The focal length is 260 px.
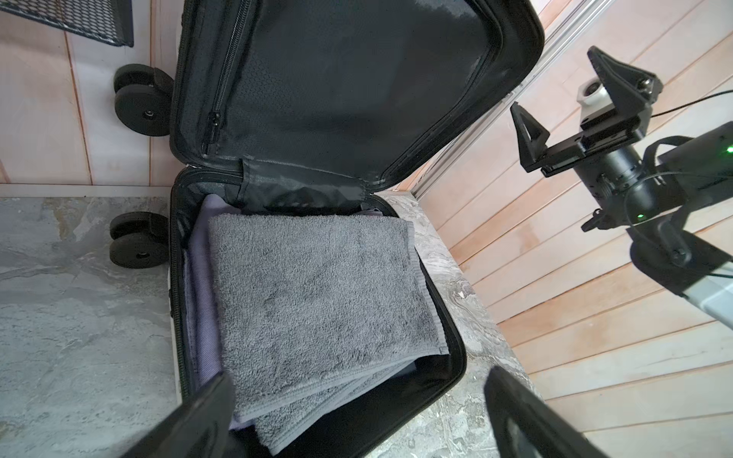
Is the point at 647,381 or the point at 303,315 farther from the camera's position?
the point at 647,381

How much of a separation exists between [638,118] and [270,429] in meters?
0.464

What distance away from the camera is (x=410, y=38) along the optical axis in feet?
0.924

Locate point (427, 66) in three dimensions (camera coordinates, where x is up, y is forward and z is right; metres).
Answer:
(0.198, 0.320, 0.086)

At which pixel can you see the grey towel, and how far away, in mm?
(317,297), 299 mm

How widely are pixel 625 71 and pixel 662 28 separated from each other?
16.40 inches

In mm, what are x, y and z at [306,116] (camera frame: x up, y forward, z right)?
(138, 317, -65)

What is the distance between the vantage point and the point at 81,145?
0.320 meters

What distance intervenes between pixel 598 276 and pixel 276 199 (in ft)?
2.343

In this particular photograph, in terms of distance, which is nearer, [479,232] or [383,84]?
[383,84]

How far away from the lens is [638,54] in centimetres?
51.1

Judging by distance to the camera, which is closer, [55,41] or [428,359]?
[55,41]

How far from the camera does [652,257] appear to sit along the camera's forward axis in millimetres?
295

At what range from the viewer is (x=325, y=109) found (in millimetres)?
318

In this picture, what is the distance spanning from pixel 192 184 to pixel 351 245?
20.3 centimetres

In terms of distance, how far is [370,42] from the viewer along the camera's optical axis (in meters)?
0.267

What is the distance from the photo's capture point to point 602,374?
59.4cm

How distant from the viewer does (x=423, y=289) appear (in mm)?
420
